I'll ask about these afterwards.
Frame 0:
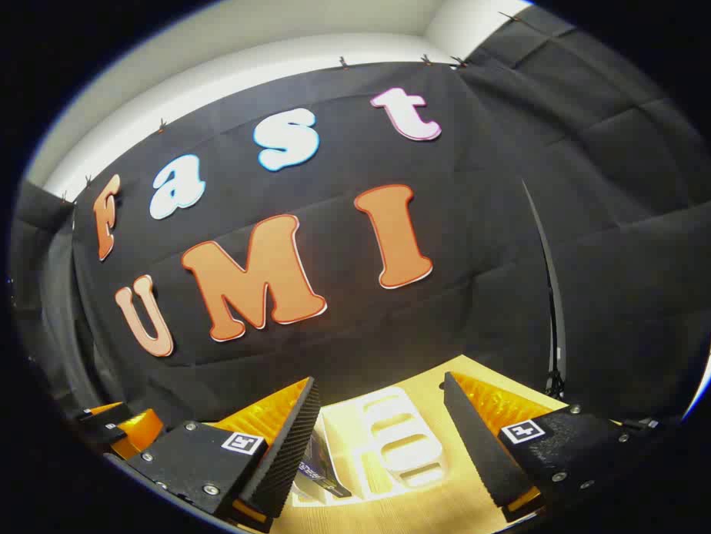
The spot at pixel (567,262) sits 750 mm from the camera.
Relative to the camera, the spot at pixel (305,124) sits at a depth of 635 mm.
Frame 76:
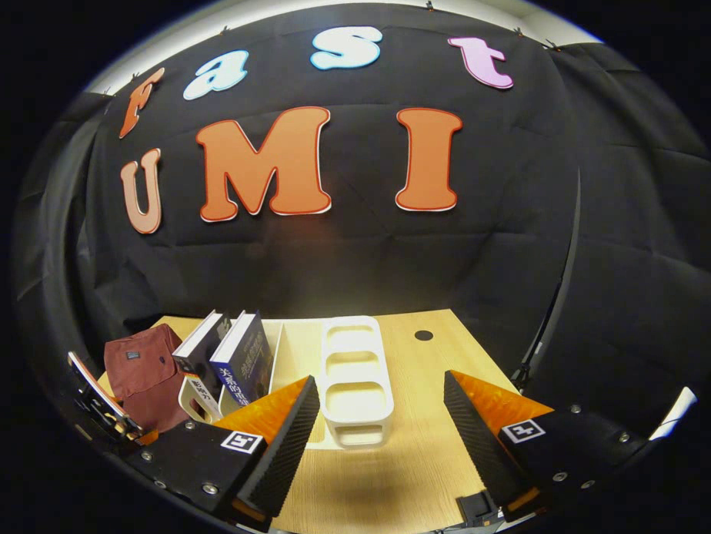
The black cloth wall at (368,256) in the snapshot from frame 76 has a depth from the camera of 660 mm.
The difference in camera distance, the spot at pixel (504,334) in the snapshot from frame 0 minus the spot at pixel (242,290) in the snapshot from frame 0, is 147 mm.
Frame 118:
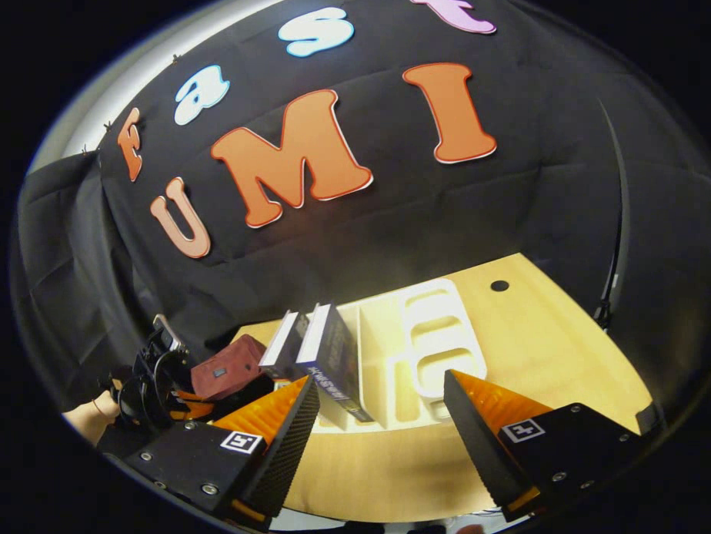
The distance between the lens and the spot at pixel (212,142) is 512 mm.
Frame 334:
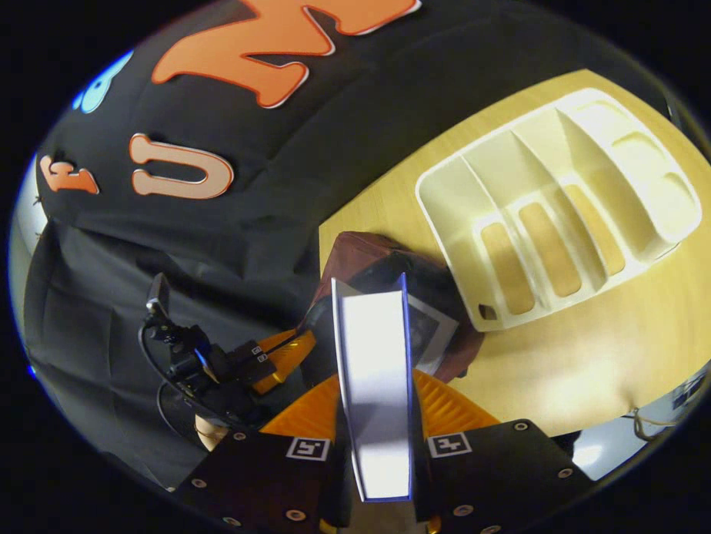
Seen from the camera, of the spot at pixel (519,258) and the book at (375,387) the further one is the spot at pixel (519,258).
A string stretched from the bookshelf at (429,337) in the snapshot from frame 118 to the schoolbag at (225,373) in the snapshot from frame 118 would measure 525 mm.
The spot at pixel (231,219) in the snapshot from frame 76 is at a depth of 592 mm.
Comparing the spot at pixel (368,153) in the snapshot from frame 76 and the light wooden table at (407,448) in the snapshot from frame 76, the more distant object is the spot at pixel (368,153) in the snapshot from frame 76.
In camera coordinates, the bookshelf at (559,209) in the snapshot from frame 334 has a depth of 301 mm.
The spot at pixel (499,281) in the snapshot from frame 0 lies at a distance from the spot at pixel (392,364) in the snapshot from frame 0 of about 477 mm.
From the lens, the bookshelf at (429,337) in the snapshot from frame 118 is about 368 mm away.
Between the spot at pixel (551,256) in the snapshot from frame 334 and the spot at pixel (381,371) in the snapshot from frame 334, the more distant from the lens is the spot at pixel (551,256) in the snapshot from frame 334.
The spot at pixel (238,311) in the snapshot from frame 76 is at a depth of 741 mm.
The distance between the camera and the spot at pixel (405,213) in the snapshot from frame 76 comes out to 605 mm.
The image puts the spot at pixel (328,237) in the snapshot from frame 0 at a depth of 652 mm.
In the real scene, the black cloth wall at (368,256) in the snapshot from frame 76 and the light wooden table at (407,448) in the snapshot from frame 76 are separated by 523 mm, point to point.
